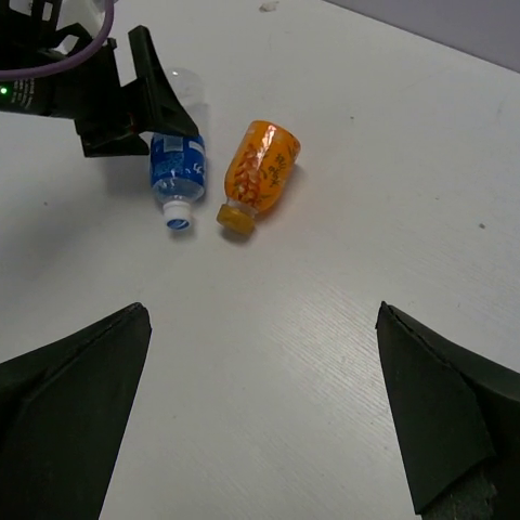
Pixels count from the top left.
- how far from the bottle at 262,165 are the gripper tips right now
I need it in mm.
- 318 millimetres
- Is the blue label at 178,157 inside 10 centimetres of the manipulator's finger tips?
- No
